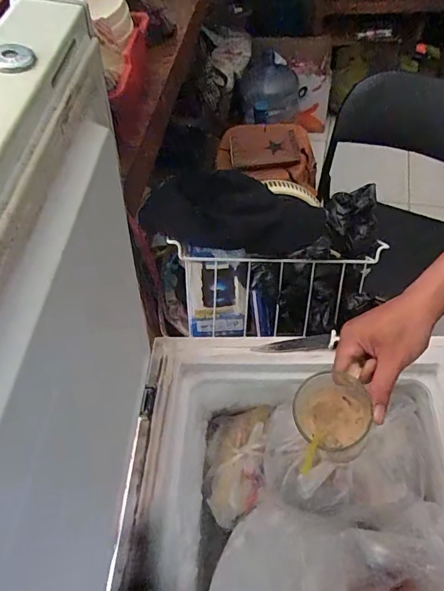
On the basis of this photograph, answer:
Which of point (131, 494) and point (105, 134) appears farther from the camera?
point (131, 494)

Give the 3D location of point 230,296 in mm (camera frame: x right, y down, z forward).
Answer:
(17, 1, 704)

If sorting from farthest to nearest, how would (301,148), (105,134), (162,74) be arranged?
(301,148) > (162,74) > (105,134)

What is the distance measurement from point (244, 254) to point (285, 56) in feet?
5.627

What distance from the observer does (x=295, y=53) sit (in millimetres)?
1979

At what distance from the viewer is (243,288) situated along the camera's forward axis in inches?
27.55

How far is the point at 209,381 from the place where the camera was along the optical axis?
0.622 metres

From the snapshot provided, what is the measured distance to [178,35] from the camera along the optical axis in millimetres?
958

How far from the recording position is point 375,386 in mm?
404

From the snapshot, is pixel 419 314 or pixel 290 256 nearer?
pixel 419 314

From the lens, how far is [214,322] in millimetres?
719

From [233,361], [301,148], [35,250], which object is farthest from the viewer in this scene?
[301,148]

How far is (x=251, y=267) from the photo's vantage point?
663mm

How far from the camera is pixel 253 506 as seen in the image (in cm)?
61.0

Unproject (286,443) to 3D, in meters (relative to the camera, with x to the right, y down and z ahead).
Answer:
(0.086, 0.192, 0.545)

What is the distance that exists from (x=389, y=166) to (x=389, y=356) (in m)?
1.561

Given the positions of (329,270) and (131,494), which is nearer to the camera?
(131,494)

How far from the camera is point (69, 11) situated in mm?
258

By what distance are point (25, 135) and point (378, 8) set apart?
238.6 centimetres

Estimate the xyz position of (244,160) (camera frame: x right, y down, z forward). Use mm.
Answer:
(70, -394, 1199)

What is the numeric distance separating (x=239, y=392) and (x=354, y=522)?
22.6cm

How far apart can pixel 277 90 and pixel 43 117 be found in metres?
1.891

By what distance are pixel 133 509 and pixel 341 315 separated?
423mm
